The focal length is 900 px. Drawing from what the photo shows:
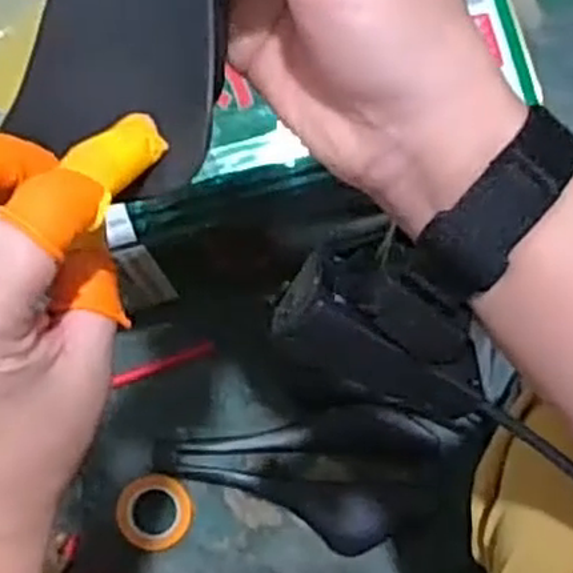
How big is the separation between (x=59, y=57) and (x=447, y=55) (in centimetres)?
11.7

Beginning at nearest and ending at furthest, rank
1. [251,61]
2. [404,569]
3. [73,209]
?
[73,209] → [251,61] → [404,569]

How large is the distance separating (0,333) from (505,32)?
0.424m

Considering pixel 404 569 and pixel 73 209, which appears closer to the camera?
pixel 73 209

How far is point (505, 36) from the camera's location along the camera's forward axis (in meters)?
0.571

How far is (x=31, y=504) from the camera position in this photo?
0.287 metres

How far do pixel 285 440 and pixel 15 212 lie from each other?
1.744ft

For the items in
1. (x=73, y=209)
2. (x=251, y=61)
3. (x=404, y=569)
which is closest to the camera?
(x=73, y=209)

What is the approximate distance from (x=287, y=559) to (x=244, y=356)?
0.173 metres

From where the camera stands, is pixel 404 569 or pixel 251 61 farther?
pixel 404 569

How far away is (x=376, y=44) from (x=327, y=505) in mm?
557

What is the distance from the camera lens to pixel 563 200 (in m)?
0.262

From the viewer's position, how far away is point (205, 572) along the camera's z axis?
73.4cm

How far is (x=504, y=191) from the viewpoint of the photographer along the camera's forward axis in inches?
10.18

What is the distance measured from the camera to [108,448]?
0.758 metres

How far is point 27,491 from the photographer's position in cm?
28.3

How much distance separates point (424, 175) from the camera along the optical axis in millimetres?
271

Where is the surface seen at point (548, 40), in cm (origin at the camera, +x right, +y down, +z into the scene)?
(23.2, -21.6, 80.5)

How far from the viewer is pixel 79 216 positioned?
0.833 ft

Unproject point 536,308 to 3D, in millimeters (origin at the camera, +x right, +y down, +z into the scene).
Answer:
(76, 7, 271)

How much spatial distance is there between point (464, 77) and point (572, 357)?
3.56 inches

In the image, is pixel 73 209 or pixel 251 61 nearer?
pixel 73 209

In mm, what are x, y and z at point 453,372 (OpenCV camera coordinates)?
(55, 29, 294)
